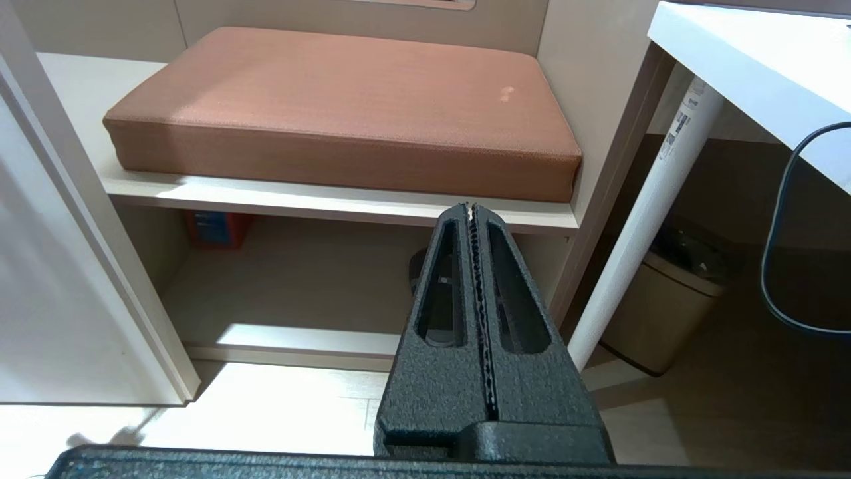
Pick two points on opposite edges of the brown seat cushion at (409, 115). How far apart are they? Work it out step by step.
True size ≈ 65.9 cm
Endpoints: (128, 94), (568, 127)
Size in the image = sqrt((568 - 128)^2 + (127 - 94)^2) = 441 px
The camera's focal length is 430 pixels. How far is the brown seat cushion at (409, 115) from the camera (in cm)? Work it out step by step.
Depth = focal length * true size / size in the image = 430 * 65.9 / 441 = 64.3 cm
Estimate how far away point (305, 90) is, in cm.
67.9
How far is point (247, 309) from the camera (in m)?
0.901
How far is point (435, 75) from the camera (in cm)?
76.8
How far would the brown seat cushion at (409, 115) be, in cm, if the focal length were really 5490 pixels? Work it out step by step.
Depth = focal length * true size / size in the image = 5490 * 65.9 / 441 = 820.4 cm
